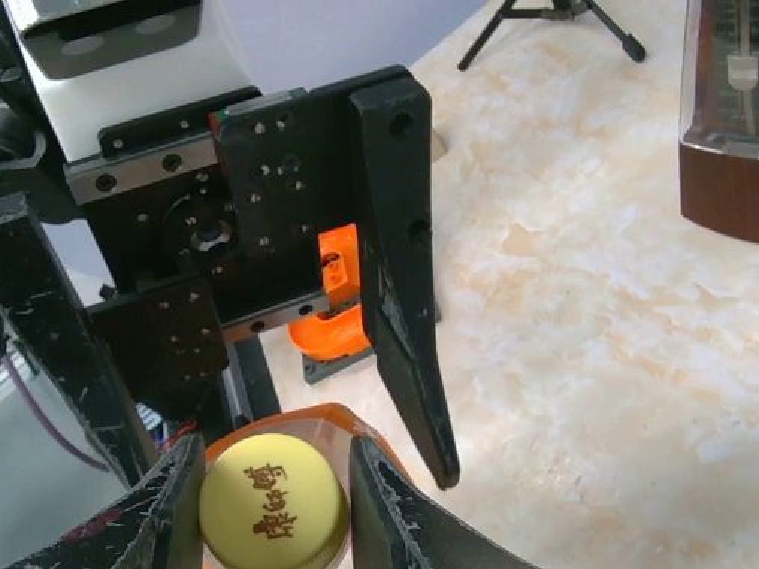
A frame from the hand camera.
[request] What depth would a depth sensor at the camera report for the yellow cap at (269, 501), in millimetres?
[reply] 125
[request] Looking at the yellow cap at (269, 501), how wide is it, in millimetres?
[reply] 30
